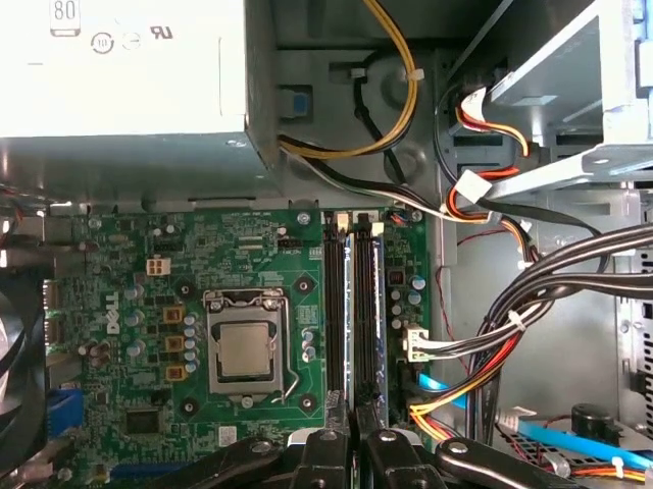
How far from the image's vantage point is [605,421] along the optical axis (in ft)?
0.80

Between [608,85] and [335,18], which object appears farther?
[335,18]

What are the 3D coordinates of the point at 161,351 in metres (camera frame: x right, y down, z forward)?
(-0.104, 0.065, 0.257)

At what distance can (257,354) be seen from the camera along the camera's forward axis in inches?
9.96

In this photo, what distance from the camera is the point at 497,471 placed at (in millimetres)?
94

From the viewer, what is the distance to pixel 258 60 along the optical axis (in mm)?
150

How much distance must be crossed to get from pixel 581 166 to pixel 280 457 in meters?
0.13

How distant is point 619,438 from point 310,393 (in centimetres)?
19.6

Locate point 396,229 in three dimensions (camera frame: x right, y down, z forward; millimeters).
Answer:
(46, -13, 264)

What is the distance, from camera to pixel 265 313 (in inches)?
10.10

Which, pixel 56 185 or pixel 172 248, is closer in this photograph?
pixel 56 185

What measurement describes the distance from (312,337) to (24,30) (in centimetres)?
20.3

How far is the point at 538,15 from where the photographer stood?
0.16 m

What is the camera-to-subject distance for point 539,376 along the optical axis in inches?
11.37

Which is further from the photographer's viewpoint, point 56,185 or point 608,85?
point 56,185

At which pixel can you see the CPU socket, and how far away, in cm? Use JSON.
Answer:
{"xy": [246, 351], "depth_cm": 25.3}

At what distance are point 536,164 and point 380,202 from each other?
102 millimetres

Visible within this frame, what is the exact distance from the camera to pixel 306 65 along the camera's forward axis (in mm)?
272
